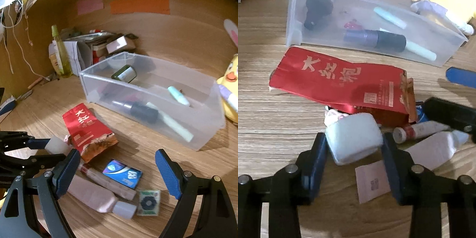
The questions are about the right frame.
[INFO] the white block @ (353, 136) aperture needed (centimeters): 3.6
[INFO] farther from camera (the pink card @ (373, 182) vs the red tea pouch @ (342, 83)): red tea pouch
